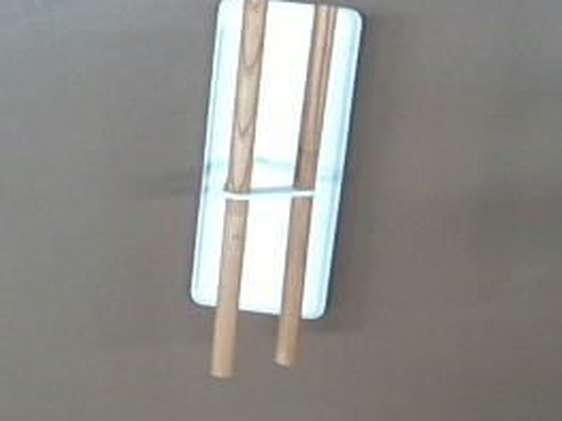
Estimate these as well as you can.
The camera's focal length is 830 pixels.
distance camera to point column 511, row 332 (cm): 65.8
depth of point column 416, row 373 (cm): 67.0
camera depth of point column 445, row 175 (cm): 63.1
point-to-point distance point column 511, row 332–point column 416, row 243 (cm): 10.6
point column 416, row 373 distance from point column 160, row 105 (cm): 29.3
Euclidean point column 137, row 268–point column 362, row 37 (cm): 25.3
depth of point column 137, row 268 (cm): 66.0
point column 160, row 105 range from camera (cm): 62.8
